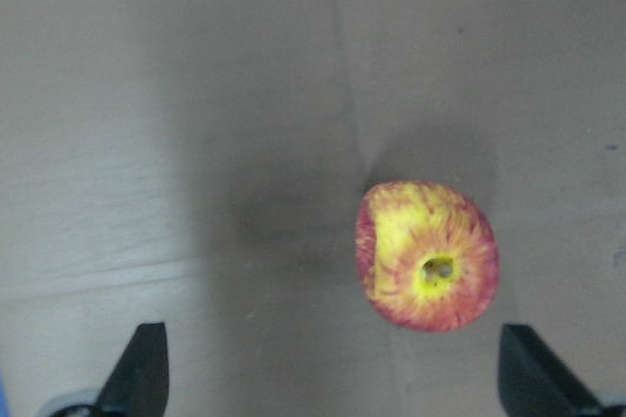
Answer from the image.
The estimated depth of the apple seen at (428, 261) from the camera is 0.24 m.
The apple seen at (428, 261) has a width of 0.06 m.
